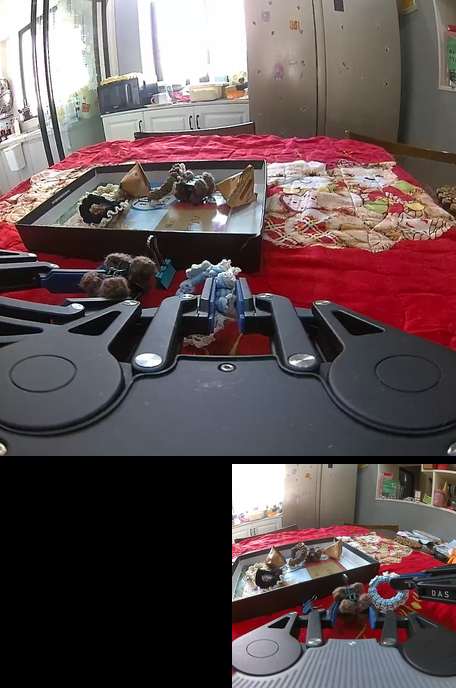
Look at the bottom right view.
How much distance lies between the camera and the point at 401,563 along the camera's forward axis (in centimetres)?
34.7

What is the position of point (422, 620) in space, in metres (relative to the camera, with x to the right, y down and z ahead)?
(0.057, 0.033, 0.077)

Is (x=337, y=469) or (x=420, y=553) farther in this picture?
(x=337, y=469)

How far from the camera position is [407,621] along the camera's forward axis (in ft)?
0.273

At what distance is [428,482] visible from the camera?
1353mm

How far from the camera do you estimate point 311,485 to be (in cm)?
115.0

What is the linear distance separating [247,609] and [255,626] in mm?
29

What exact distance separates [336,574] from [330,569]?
3.50 inches

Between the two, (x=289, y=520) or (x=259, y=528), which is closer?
(x=289, y=520)

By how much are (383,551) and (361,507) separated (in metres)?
1.322

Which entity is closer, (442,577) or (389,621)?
(389,621)

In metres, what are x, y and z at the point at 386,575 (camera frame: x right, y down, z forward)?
(0.069, -0.001, 0.200)

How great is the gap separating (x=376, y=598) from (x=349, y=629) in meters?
0.062

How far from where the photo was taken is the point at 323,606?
199 mm

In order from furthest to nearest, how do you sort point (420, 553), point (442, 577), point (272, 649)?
point (420, 553)
point (442, 577)
point (272, 649)

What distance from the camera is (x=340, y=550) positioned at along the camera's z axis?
333mm

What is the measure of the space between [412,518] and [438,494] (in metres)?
0.338

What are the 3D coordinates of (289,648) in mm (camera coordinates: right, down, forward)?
(-28, 37, 53)

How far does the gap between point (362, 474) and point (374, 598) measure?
5.728 ft

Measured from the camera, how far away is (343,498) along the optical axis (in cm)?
139.1

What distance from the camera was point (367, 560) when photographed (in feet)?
0.930

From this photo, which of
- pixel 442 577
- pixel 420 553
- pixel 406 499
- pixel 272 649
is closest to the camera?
pixel 272 649

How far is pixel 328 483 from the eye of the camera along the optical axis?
3.971 feet
